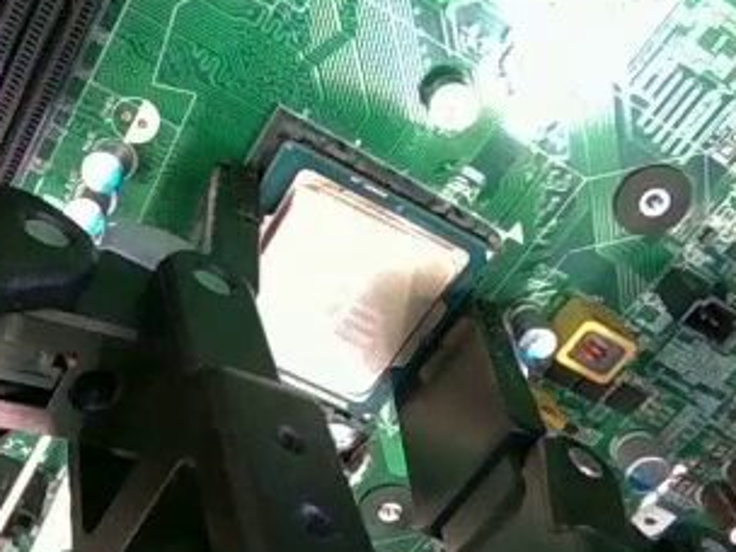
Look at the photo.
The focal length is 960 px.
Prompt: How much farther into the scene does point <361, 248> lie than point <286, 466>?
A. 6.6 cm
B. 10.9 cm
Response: A. 6.6 cm

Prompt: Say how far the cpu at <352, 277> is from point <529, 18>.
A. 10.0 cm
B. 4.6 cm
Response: B. 4.6 cm

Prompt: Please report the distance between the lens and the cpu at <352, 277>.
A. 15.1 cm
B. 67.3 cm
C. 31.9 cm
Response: A. 15.1 cm

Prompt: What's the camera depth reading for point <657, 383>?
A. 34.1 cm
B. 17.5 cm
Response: B. 17.5 cm

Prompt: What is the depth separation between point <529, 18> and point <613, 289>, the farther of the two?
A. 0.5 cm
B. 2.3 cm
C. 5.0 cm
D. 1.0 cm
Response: B. 2.3 cm

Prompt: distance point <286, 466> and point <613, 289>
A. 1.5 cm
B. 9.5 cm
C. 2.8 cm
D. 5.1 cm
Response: B. 9.5 cm

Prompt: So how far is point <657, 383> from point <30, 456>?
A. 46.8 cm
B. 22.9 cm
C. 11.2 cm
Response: C. 11.2 cm

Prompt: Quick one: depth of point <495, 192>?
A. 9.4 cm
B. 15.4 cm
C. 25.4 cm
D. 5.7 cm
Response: B. 15.4 cm

